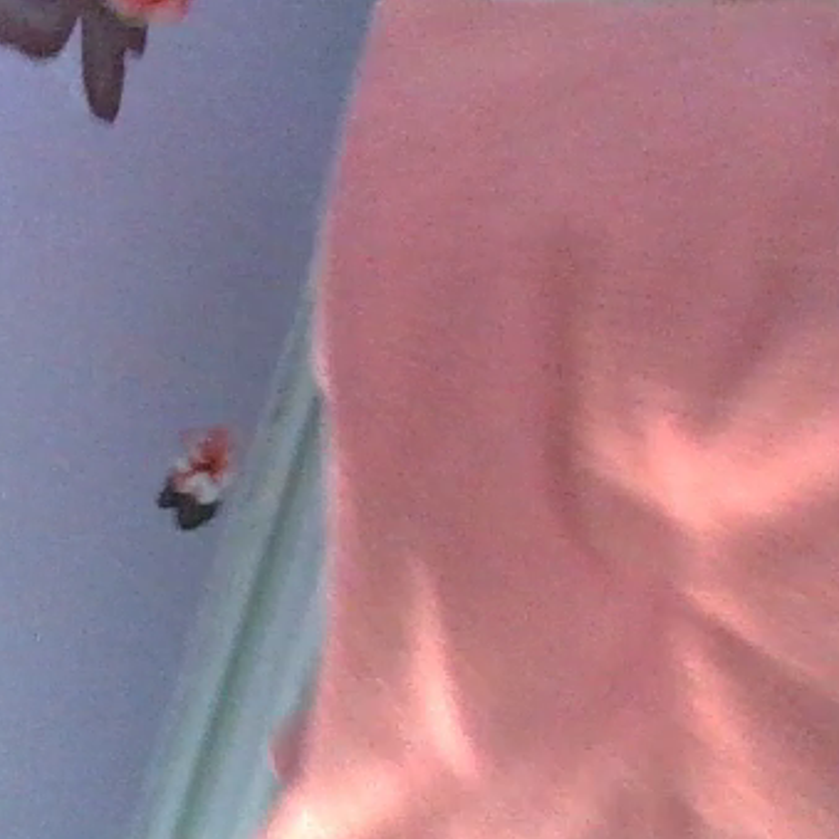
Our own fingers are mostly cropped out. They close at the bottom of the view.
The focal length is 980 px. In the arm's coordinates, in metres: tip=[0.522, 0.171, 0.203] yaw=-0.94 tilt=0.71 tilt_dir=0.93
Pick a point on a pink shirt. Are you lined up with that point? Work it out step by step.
Pink shirt: at (733, 488)
Where the gripper would land if lowered straight down: (480, 768)
Error right in the image ≈ 0.037 m
Error up in the image ≈ 0.040 m
Image right, in the arm's axes = (cos(yaw), sin(yaw)) = (cos(-0.94), sin(-0.94)) = (0.590, -0.808)
Image up, in the arm's axes = (-sin(yaw), cos(yaw)) = (0.808, 0.590)
Move = error right * image right + error up * image up = 0.037 * (0.590, -0.808) + 0.040 * (0.808, 0.590) = (0.054, -0.006) m
New position = tip + move = (0.522, 0.171) + (0.054, -0.006) = (0.576, 0.165) m
Distance to move = sqrt(0.054^2 + (-0.006)^2) = 0.054 m
Lined up (within 0.02 m)? 0.054 >= 0.02, so no
